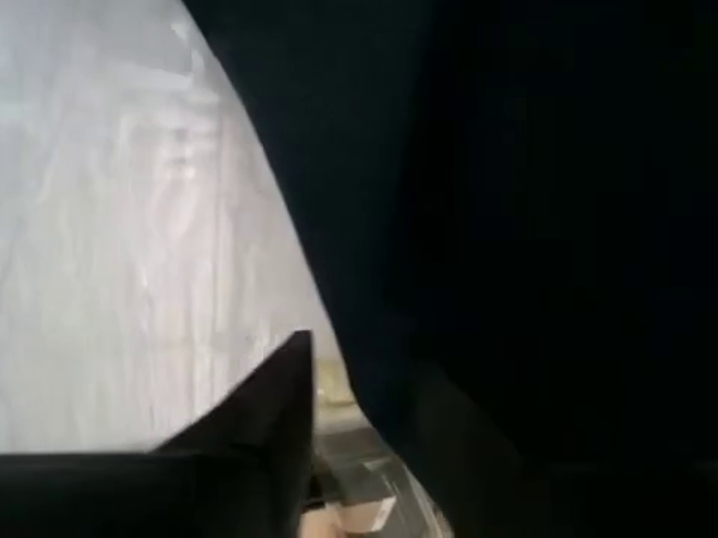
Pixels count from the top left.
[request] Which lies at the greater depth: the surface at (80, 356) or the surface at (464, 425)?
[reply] the surface at (80, 356)
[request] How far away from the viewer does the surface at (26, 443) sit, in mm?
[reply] approx. 248 mm
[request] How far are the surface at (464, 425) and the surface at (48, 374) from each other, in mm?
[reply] approx. 221 mm
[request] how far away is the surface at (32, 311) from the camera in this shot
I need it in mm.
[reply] approx. 201 mm
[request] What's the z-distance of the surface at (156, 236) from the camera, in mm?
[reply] approx. 203 mm
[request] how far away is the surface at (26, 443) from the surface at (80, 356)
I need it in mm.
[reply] approx. 73 mm
